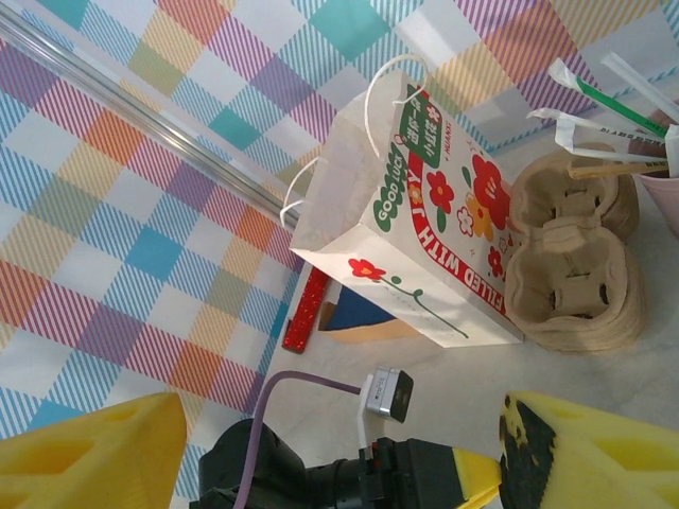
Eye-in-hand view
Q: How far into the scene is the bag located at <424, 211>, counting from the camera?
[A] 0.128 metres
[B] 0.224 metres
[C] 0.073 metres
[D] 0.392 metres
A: [D] 0.392 metres
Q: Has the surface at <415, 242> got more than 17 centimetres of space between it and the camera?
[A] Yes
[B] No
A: [A] Yes
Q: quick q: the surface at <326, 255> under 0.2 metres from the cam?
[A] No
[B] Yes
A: [A] No
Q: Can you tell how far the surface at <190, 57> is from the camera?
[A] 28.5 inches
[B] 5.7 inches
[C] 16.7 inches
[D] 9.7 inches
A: [A] 28.5 inches
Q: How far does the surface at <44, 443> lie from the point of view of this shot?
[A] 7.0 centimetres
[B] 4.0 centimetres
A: [A] 7.0 centimetres
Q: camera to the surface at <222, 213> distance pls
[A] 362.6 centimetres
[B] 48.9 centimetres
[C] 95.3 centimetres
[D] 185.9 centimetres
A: [C] 95.3 centimetres
